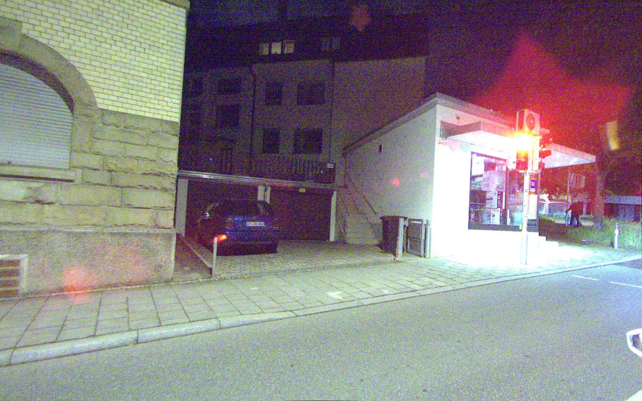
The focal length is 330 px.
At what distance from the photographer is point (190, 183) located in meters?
11.9

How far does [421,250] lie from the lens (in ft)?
30.2

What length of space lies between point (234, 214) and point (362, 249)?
3841 millimetres

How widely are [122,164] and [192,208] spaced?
6927 millimetres

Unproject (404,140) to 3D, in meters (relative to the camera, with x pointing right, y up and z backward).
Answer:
(2.59, 1.92, -10.52)

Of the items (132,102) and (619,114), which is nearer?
(132,102)

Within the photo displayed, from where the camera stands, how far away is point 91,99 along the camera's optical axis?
199 inches

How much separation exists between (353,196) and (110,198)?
10.9 meters

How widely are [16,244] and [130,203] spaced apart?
147cm

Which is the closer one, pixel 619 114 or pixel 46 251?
pixel 46 251

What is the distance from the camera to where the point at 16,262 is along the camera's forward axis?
4.56 m

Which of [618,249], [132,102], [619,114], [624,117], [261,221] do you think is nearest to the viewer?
[132,102]

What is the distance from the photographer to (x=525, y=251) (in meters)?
10.0

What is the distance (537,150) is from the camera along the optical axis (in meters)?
8.30

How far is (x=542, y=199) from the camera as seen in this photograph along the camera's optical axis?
47.4 meters

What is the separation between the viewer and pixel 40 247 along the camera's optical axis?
185 inches

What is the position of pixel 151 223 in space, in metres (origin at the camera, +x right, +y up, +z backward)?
(-2.86, -0.33, -5.48)

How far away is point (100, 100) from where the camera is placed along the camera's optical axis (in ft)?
16.8

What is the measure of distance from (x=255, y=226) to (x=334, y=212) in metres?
6.03

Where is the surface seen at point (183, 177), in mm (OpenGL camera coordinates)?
(-5026, 885, -11827)

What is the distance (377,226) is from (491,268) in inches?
203

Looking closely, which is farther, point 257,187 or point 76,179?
point 257,187

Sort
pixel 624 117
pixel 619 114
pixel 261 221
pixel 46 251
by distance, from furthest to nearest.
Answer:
1. pixel 619 114
2. pixel 624 117
3. pixel 261 221
4. pixel 46 251
